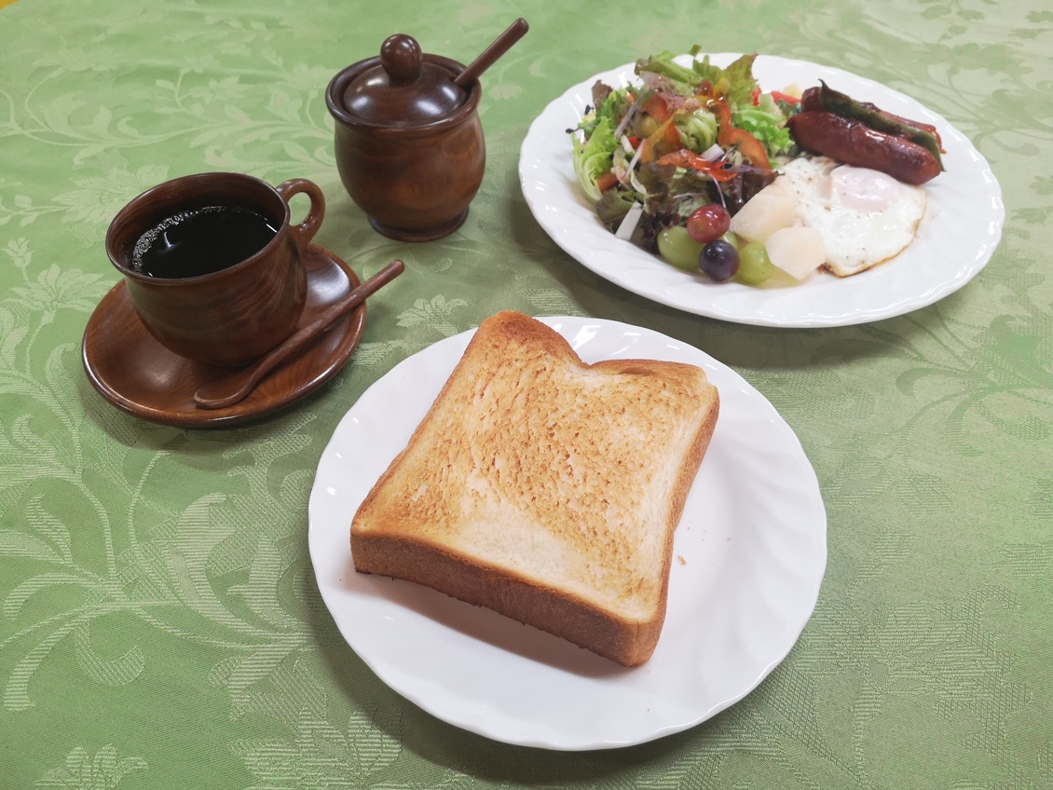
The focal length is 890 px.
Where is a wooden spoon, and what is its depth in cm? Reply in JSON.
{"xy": [291, 345], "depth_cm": 41.1}
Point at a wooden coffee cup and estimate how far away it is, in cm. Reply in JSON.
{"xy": [231, 291], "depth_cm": 37.4}
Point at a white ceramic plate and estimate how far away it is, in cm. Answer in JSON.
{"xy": [544, 671], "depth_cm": 31.4}
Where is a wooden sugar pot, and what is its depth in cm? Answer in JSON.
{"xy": [412, 135], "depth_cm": 43.4}
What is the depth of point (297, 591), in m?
0.35
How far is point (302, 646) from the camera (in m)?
0.33
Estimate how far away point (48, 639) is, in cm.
33.4
